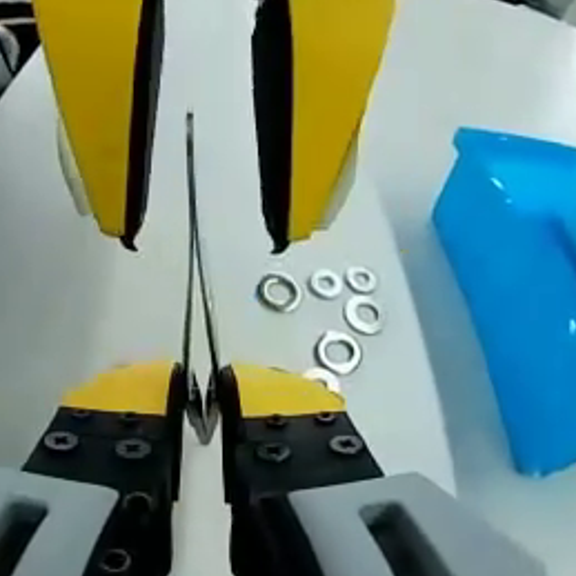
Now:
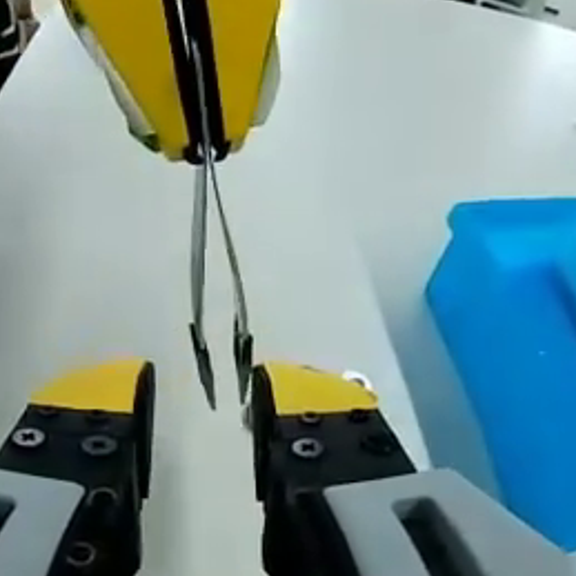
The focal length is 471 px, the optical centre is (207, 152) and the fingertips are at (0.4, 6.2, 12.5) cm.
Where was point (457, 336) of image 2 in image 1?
[460, 258]
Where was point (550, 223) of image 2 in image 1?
[553, 166]
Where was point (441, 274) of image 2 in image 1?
[447, 197]
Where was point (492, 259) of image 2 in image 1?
[497, 192]
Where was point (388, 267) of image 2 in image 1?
[397, 187]
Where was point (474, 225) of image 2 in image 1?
[479, 152]
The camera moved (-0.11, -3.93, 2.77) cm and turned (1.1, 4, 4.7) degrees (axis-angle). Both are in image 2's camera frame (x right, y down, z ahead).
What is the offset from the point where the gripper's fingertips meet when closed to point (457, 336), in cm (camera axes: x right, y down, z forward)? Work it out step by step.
Match in image 1: (460, 258)
Lens distortion: too large to triangulate
Estimated depth ~ 18.0 cm
Right of the camera ~ 11.3 cm
Down from the camera ~ 8.4 cm
Offset = (right, down, depth) - fingertips = (11.3, 8.4, 18.0) - (0.4, 6.2, 12.5) = (10.9, 2.2, 5.5) cm
Between the fingers? no
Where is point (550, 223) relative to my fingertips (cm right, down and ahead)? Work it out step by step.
Match in image 1: (553, 166)
Lens distortion: too large to triangulate
Estimated depth ~ 20.6 cm
Right of the camera ~ 18.8 cm
Down from the camera ~ 3.9 cm
Offset = (right, down, depth) - fingertips = (18.8, 3.9, 20.6) - (0.4, 6.2, 12.5) = (18.4, -2.3, 8.1) cm
Between the fingers? no
